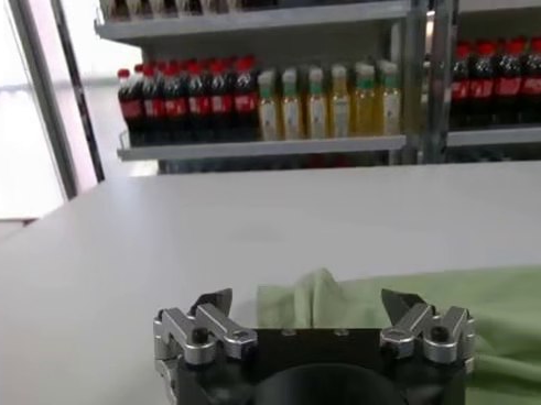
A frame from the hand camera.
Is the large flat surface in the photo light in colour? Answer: Yes, it is whitish.
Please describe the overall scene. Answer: A pale table fills the middle of the view, with a light green piece of fabric lying on it at the right and dark gripper hardware with metallic parts in the foreground. Behind the table, shelves hold rows of bottles, some dark with red caps and labels and others yellowish with green or pale caps. Bright light enters from the left.
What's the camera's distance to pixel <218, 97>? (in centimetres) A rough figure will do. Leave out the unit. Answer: 110
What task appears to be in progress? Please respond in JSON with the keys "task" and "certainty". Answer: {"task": "handling or folding a piece of green fabric on a table", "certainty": "moderate"}
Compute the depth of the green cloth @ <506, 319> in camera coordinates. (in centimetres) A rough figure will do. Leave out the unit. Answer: 22
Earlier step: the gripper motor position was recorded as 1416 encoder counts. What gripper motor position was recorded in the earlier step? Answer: 1416 encoder counts
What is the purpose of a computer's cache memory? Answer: Cache memory stores frequently used data so that the processor can access it more quickly.
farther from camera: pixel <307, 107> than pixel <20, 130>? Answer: No
